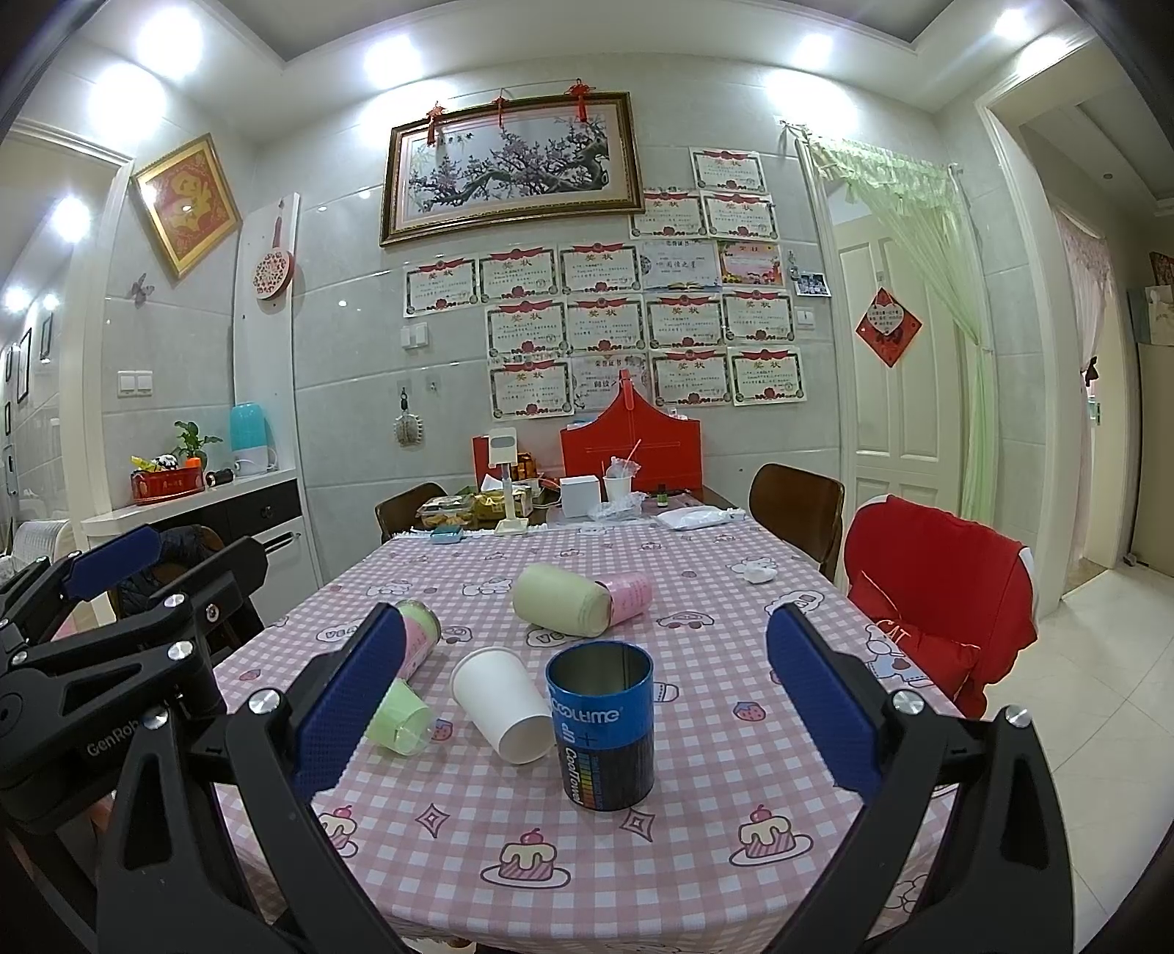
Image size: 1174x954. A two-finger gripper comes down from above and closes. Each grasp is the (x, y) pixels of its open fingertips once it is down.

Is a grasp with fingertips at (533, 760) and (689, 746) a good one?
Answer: No

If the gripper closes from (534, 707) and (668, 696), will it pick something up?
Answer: Yes

